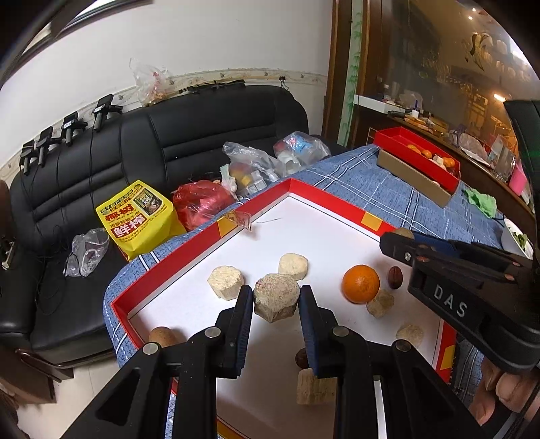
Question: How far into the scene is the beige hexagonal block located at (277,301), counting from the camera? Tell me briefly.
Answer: It's roughly 4.4 inches from the lens.

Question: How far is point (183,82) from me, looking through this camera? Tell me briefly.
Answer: The depth is 33.0 inches.

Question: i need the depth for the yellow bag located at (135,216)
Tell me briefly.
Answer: Estimated at 23.2 inches.

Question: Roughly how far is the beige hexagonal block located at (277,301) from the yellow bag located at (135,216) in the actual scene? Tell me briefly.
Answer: Roughly 26.5 inches.

